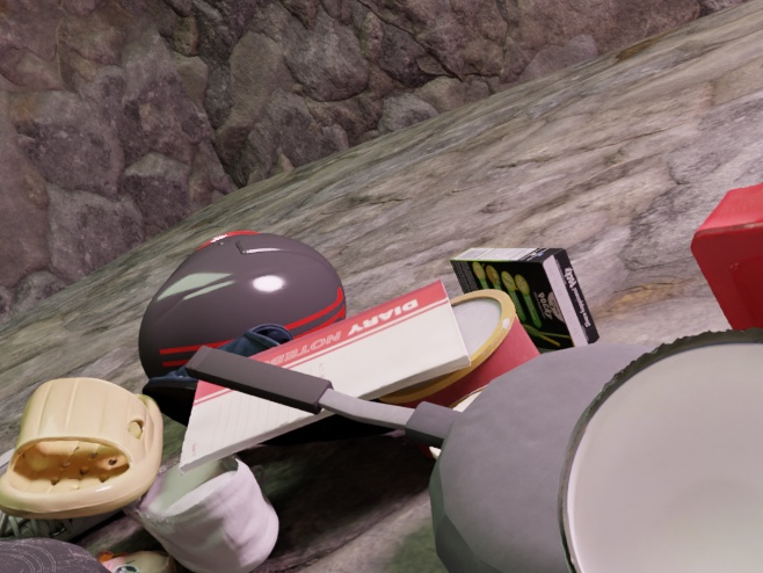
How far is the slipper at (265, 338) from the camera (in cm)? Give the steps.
Edge pixels: (143, 387), (387, 432)
True size across the line of sight ≈ 21.4 cm
Size in pixels = sqrt((387 - 143)^2 + (432 - 387)^2) = 248 px
Focal length ≈ 1060 px
Depth = focal length * true size / size in pixels = 1060 * 21.4 / 248 = 91.5 cm
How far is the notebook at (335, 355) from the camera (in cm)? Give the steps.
Edge pixels: (188, 423), (458, 322)
True size across the line of sight ≈ 20.9 cm
Size in pixels = sqrt((458 - 188)^2 + (423 - 322)^2) = 288 px
Depth = focal length * true size / size in pixels = 1060 * 20.9 / 288 = 76.9 cm
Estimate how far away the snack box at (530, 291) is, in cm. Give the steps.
Edge pixels: (452, 259), (597, 339)
True size across the line of sight ≈ 14.2 cm
Size in pixels = sqrt((597 - 452)^2 + (339 - 259)^2) = 166 px
Depth = focal length * true size / size in pixels = 1060 * 14.2 / 166 = 90.7 cm
